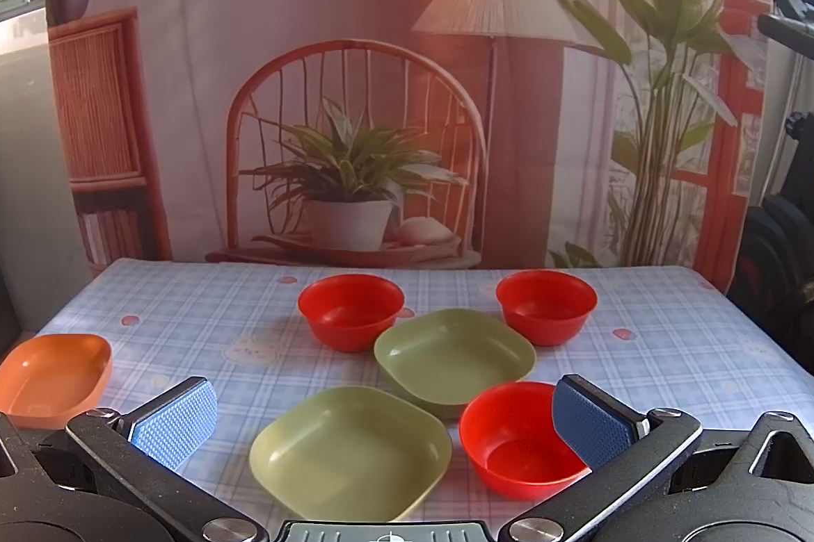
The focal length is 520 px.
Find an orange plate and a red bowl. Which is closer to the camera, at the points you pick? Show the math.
Orange plate: pixel (51, 379), depth ≈ 49.7 cm
Red bowl: pixel (348, 310), depth ≈ 61.4 cm
Compare the depths: 49.7 < 61.4
Closer to the camera: orange plate
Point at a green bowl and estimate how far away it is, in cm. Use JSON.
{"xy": [444, 356], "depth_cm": 54.0}
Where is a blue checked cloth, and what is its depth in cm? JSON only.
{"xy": [661, 338], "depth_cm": 55.9}
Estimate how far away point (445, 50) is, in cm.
70.7
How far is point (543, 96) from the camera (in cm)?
73.2
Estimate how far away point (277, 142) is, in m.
0.78
